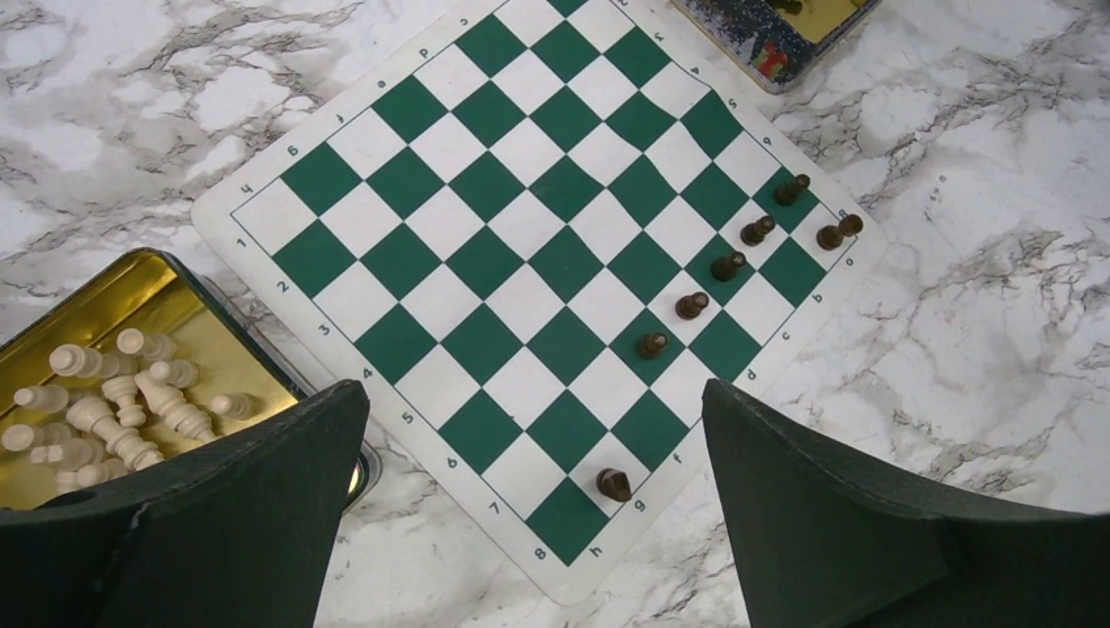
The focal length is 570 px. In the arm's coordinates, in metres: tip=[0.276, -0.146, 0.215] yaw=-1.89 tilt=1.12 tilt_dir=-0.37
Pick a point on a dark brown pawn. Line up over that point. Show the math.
Dark brown pawn: pixel (830, 236)
Spot straight below the gripper: (506, 432)
Offset right in the picture ≈ 0.217 m
Offset up in the picture ≈ 0.132 m
Picture right, in the arm's axes = (cos(yaw), sin(yaw)) = (cos(-1.89), sin(-1.89)) = (-0.314, -0.949)
Picture up, in the arm's axes = (-sin(yaw), cos(yaw)) = (0.949, -0.314)
Move = offset right × picture right + offset up × picture up = 0.217 × (-0.314, -0.949) + 0.132 × (0.949, -0.314) = (0.057, -0.247) m
Target = tip + move = (0.276, -0.146) + (0.057, -0.247) = (0.333, -0.393) m
Length of the move = √(0.057² + (-0.247)²) = 0.253 m
Lined up before the move (within 0.02 m)? 0.253 ≥ 0.02, so no
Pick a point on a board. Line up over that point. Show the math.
Board: pixel (471, 229)
Spot straight below the gripper: (506, 432)
Offset right in the picture ≈ -0.024 m
Offset up in the picture ≈ 0.128 m
Picture right, in the arm's axes = (cos(yaw), sin(yaw)) = (cos(-1.89), sin(-1.89)) = (-0.314, -0.949)
Picture up, in the arm's axes = (-sin(yaw), cos(yaw)) = (0.949, -0.314)
Move = offset right × picture right + offset up × picture up = -0.024 × (-0.314, -0.949) + 0.128 × (0.949, -0.314) = (0.129, -0.017) m
Target = tip + move = (0.276, -0.146) + (0.129, -0.017) = (0.405, -0.163) m
Length of the move = √(0.129² + (-0.017)²) = 0.130 m
Lined up before the move (within 0.02 m)? 0.130 ≥ 0.02, so no
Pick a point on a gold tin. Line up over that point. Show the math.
Gold tin: pixel (144, 295)
Spot straight below the gripper: (506, 432)
Offset right in the picture ≈ -0.207 m
Offset up in the picture ≈ 0.075 m
Picture right, in the arm's axes = (cos(yaw), sin(yaw)) = (cos(-1.89), sin(-1.89)) = (-0.314, -0.949)
Picture up, in the arm's axes = (-sin(yaw), cos(yaw)) = (0.949, -0.314)
Move = offset right × picture right + offset up × picture up = -0.207 × (-0.314, -0.949) + 0.075 × (0.949, -0.314) = (0.136, 0.173) m
Target = tip + move = (0.276, -0.146) + (0.136, 0.173) = (0.412, 0.027) m
Length of the move = √(0.136² + 0.173²) = 0.220 m
Lined up before the move (within 0.02 m)? 0.220 ≥ 0.02, so no
